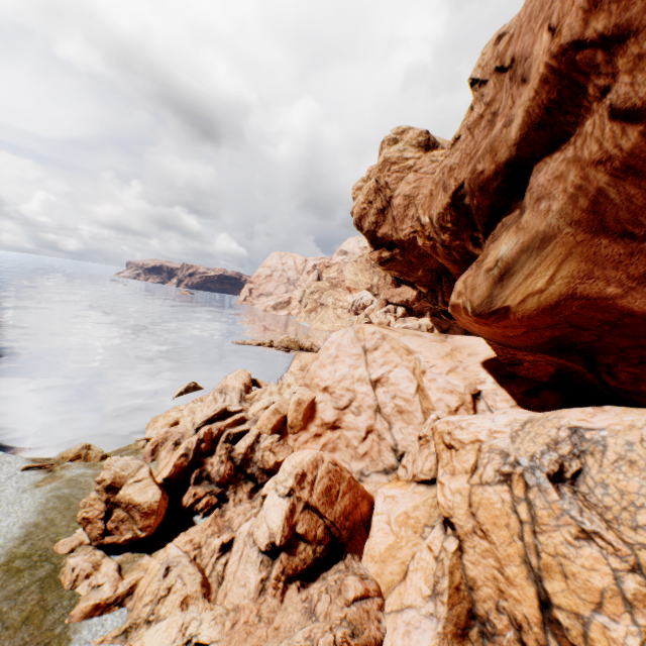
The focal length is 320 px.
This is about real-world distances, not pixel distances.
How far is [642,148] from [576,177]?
3.80 ft

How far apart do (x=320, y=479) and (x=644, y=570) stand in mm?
8385

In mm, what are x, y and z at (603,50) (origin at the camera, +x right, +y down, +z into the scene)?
(5400, -5244, 6227)

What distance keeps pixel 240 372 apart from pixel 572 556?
1902 cm

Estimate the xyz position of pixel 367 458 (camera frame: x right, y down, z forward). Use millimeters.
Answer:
(2201, 6653, 15828)

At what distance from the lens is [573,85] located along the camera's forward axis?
691cm

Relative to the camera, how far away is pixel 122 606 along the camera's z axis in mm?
11172

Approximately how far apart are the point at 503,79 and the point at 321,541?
56.3 ft

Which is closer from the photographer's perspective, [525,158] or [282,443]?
[525,158]

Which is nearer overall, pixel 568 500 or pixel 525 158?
pixel 568 500

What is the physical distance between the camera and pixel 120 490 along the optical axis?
13.8m

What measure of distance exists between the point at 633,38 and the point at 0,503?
25260mm

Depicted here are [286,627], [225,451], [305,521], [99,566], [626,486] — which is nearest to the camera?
[626,486]

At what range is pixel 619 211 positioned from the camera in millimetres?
6871

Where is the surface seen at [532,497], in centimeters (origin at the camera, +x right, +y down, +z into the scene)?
(519, 431, 800)

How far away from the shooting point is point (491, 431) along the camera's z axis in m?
10.1

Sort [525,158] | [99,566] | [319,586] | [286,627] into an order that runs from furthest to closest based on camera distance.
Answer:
1. [99,566]
2. [319,586]
3. [286,627]
4. [525,158]

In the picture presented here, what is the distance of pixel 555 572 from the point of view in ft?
24.3

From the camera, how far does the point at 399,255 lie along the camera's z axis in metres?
45.7

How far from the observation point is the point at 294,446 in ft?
56.8

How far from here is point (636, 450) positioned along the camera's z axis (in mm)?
7090

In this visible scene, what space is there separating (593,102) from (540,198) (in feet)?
6.53

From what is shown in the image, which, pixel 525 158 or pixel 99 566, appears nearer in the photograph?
pixel 525 158
